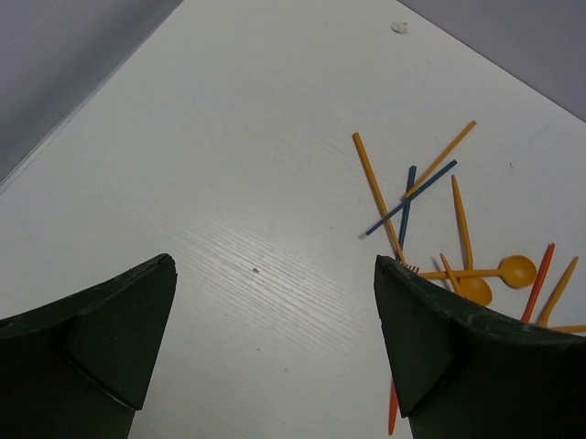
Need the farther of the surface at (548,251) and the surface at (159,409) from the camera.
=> the surface at (548,251)
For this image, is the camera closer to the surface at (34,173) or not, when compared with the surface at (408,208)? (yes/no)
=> yes
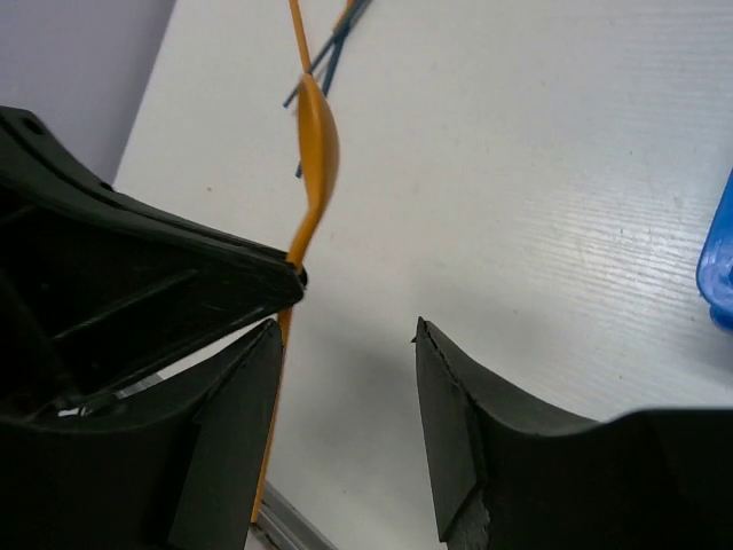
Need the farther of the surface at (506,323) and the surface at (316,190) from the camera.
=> the surface at (506,323)
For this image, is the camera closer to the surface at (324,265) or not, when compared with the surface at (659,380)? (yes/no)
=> no
